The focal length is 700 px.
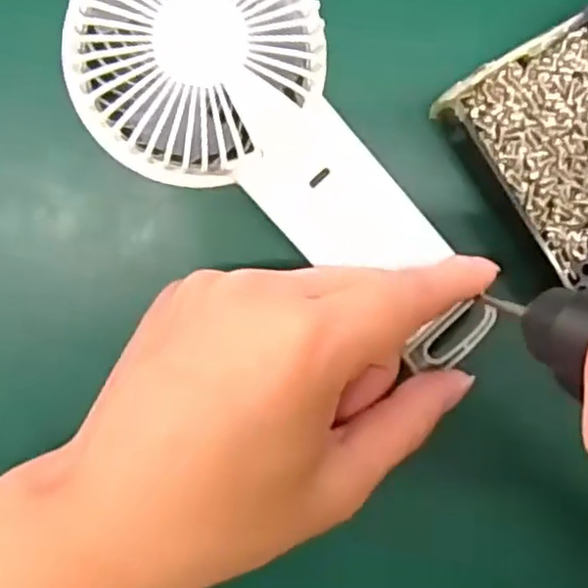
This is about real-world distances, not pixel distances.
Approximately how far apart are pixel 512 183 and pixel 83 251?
6.13 inches

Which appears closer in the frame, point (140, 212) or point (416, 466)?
point (140, 212)

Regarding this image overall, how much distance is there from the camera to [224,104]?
8.46 inches

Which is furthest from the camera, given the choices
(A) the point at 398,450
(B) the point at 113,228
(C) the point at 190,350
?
(B) the point at 113,228

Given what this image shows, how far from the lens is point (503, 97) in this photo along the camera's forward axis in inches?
9.58

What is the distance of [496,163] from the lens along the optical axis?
9.65 inches

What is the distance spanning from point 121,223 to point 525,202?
0.146 m

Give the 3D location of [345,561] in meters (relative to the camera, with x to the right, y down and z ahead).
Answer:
(0.022, 0.112, 0.305)

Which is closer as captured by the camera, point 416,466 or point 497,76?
point 497,76

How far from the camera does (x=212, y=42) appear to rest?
0.682ft

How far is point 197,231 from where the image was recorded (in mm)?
259

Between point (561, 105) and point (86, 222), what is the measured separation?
0.573 ft

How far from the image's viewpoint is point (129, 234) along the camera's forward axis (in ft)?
0.838

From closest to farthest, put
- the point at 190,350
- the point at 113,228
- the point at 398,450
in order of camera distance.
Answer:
the point at 190,350
the point at 398,450
the point at 113,228

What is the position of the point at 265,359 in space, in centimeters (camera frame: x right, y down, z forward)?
(-0.7, 1.7, 18.2)

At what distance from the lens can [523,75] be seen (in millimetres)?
242

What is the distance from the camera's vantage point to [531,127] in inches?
9.60

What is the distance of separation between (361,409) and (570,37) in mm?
150

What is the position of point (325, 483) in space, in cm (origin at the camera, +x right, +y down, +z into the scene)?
(0.9, 5.4, 20.8)

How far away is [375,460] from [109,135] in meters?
0.139

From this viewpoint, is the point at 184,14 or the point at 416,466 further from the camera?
the point at 416,466

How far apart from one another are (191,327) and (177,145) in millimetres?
71

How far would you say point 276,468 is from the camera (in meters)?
0.192
